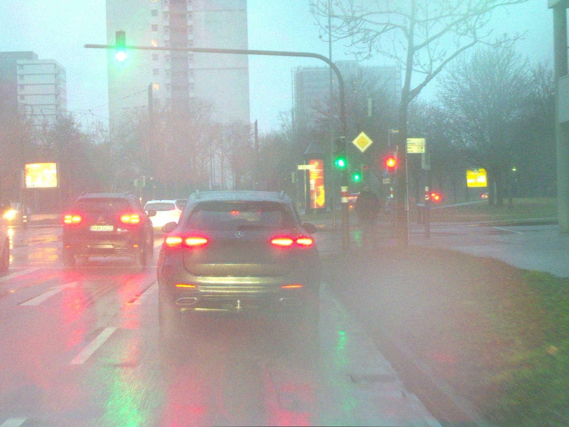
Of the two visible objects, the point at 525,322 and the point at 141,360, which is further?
the point at 141,360

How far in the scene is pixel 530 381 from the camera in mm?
8718

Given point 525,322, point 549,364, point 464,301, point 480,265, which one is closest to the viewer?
point 549,364

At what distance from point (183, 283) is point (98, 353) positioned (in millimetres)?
1316

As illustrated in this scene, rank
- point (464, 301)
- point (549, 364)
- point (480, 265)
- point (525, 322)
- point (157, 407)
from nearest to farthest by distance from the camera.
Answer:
point (549, 364) < point (525, 322) < point (157, 407) < point (464, 301) < point (480, 265)

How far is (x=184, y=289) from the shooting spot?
42.8ft

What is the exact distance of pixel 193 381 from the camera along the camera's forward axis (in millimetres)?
12968

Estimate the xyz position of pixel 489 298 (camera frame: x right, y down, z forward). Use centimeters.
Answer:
(245, 100, 1456)

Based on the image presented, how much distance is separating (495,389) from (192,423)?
16.3 feet

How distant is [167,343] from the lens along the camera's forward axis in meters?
12.9

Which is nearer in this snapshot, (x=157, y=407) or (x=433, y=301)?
(x=157, y=407)

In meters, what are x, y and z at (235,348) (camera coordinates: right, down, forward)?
(-0.52, 1.43, 13.02)

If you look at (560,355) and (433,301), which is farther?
(433,301)

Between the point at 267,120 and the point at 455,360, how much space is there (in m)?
3.83

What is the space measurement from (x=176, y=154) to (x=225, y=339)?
2.02 meters

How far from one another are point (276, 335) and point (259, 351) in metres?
0.24

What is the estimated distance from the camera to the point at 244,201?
1316cm

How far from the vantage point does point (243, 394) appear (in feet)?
42.7

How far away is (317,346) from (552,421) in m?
5.65

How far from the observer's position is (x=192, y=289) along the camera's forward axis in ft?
42.7

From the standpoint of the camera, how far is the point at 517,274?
687 inches

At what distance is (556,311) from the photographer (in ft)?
40.7

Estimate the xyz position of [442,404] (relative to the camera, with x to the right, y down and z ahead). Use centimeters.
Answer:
(117, 141, 903)
